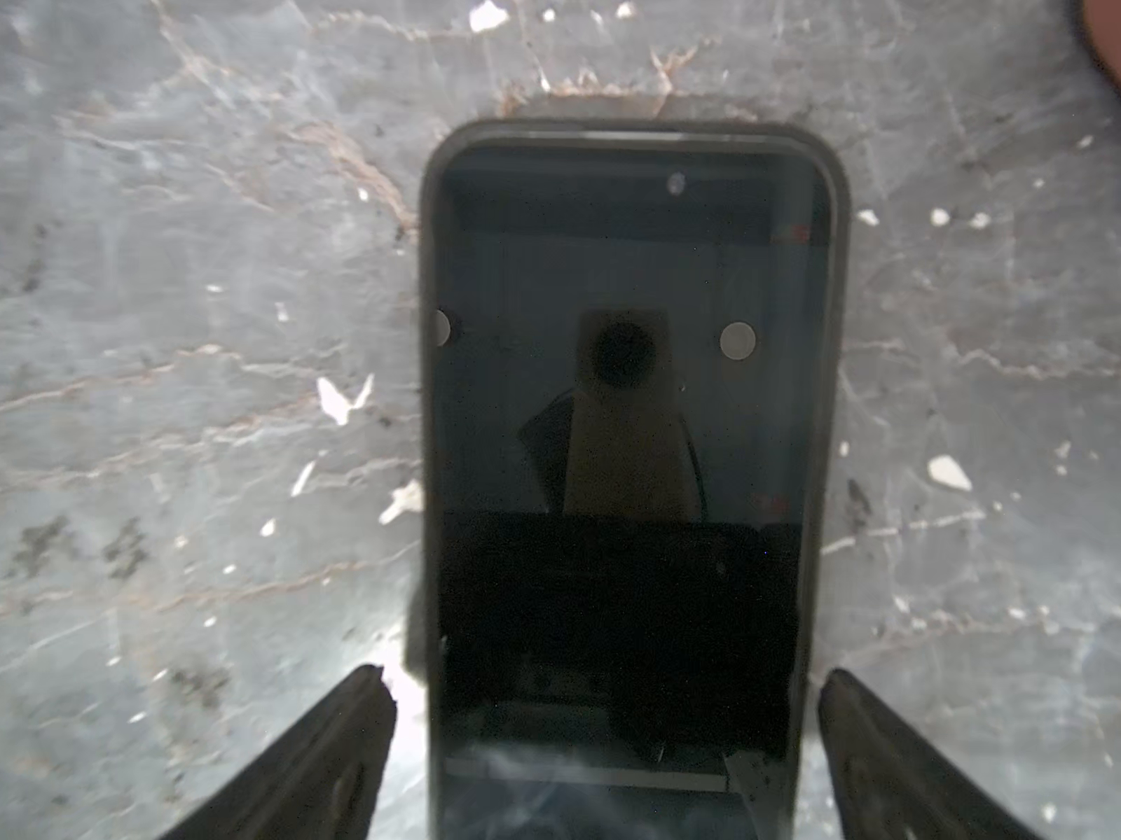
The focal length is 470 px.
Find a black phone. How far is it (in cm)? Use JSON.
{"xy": [627, 291], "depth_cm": 9.1}
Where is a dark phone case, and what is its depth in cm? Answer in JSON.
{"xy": [431, 365], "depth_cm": 9.4}
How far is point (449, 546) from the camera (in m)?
0.10
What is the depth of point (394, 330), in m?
0.09
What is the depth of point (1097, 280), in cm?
8.9
